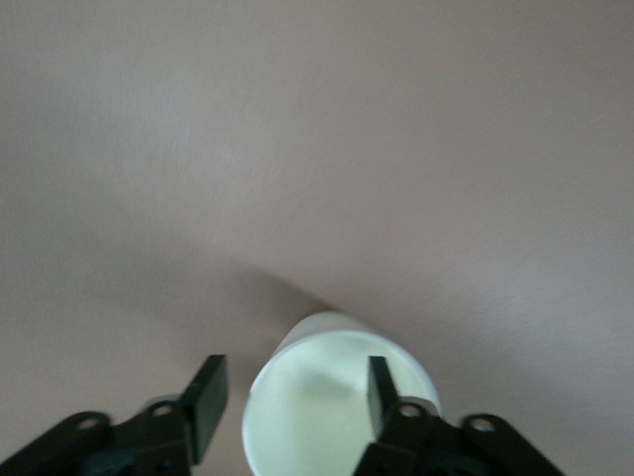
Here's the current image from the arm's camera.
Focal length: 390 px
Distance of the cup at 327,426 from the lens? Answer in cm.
Somewhere near 20.5 cm.
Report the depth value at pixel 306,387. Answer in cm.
That's 22.3 cm.
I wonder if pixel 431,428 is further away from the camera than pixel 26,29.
Nope.
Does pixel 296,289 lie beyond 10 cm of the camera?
Yep.
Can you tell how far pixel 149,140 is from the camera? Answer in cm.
22.0 cm from the camera.
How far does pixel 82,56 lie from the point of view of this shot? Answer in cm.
Roughly 21.6 cm from the viewpoint.
